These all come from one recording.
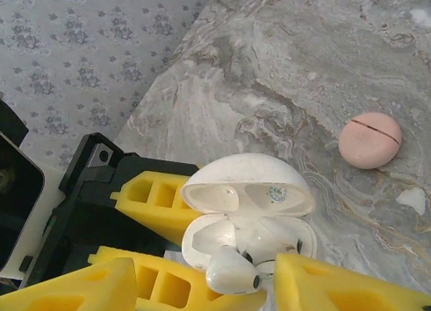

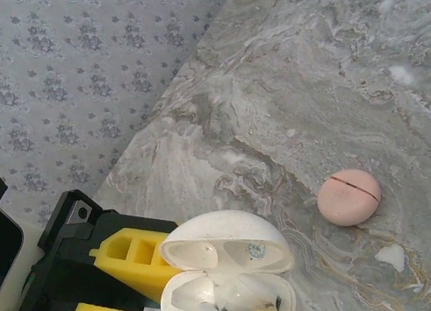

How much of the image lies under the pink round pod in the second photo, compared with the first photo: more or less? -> Less
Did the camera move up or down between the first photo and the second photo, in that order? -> Up
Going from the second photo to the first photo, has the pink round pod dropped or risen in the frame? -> Risen
